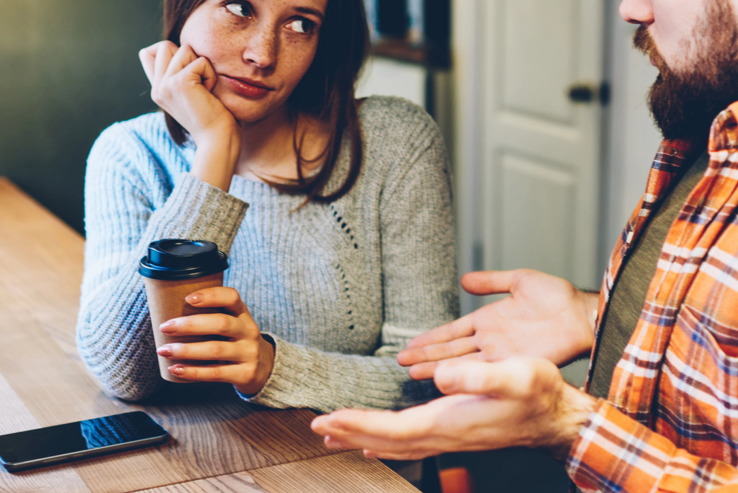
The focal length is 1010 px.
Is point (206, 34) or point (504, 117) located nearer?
point (206, 34)

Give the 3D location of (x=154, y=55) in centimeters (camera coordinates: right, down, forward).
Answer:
(-32, -29, 155)

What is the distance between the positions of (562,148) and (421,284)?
2.14m

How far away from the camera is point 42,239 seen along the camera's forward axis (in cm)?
224

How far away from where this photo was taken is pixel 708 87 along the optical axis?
112cm

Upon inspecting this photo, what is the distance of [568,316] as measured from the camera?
1379 millimetres

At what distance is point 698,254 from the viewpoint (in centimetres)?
104

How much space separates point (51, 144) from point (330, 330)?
152 cm

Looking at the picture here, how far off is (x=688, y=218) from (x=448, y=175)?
626 millimetres

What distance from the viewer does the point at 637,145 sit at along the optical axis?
3256 millimetres

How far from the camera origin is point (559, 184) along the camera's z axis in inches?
143

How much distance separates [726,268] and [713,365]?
0.32ft

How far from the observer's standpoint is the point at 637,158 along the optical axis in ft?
10.7

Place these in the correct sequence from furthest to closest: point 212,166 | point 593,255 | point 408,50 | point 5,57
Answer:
point 408,50
point 593,255
point 5,57
point 212,166

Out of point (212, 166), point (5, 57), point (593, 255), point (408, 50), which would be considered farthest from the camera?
point (408, 50)

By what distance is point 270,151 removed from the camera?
163 cm

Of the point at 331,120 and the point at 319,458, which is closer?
the point at 319,458

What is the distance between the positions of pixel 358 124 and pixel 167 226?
0.41 m

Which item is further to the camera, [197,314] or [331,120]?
[331,120]

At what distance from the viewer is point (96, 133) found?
2.83 m

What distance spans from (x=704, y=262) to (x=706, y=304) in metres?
0.05

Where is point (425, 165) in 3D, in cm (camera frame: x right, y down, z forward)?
(9, -13, 162)

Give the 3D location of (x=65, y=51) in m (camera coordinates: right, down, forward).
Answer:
(-0.81, -0.52, 2.73)
